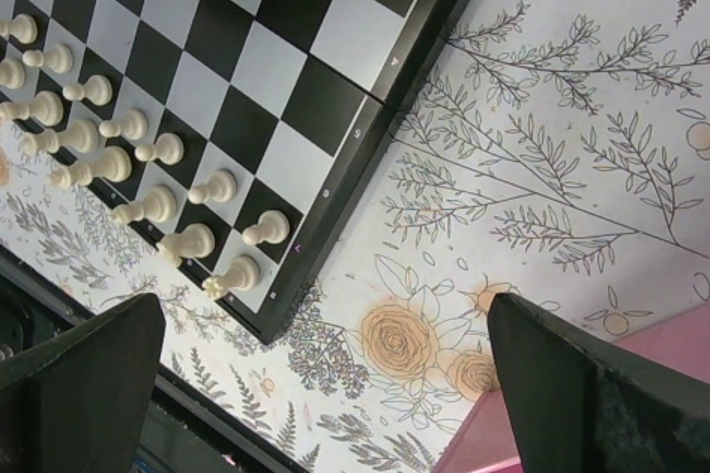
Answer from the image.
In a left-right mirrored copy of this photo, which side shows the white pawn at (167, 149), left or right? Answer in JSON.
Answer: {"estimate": "right"}
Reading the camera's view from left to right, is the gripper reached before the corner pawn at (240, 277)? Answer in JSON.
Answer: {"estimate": "no"}
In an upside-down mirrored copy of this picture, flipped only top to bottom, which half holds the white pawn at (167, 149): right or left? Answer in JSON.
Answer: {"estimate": "left"}
